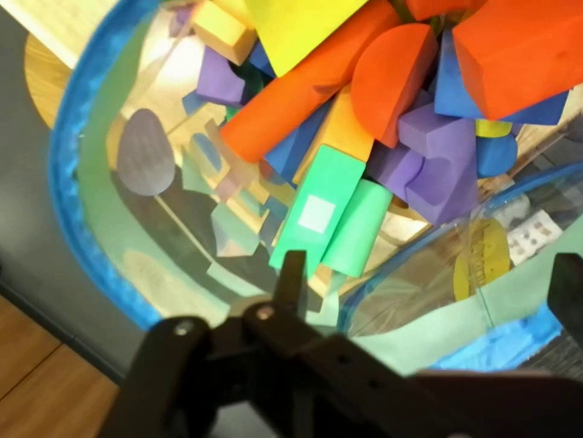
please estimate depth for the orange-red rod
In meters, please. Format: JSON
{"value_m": 0.324}
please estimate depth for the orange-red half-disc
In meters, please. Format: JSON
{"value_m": 0.306}
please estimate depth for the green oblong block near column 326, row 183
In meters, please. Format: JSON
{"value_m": 0.338}
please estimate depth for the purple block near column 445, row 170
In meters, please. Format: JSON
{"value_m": 0.327}
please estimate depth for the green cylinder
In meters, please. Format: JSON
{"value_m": 0.359}
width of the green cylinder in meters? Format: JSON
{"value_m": 0.034}
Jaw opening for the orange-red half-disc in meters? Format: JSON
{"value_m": 0.047}
